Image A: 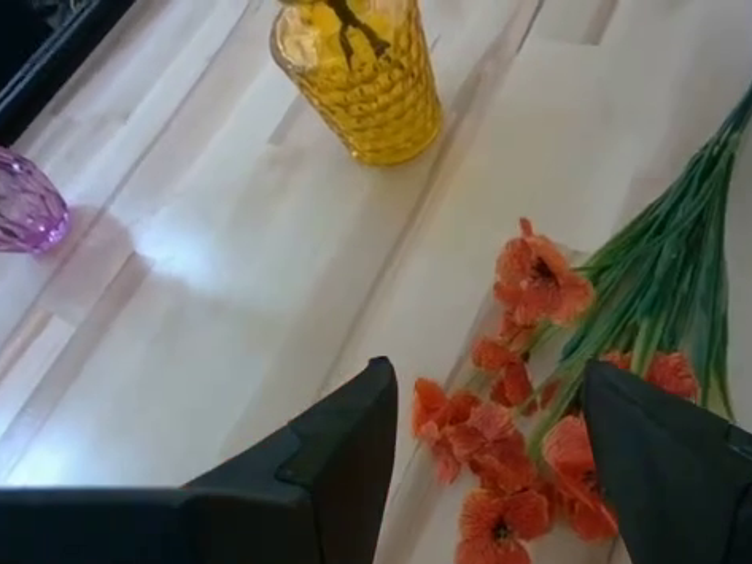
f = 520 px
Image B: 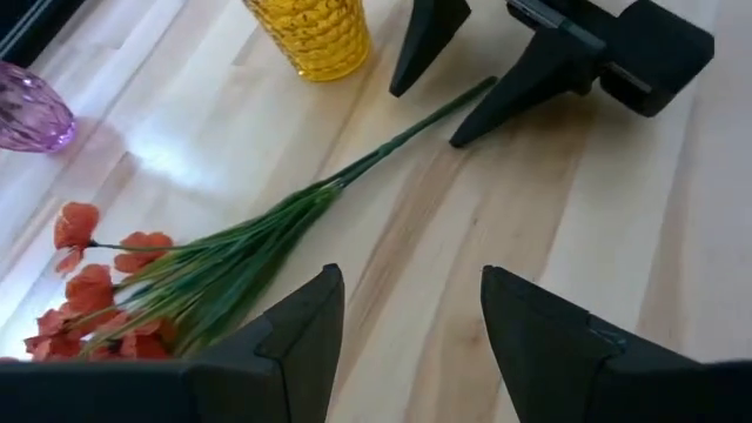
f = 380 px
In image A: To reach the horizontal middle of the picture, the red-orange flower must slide left.
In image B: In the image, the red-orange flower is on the left.
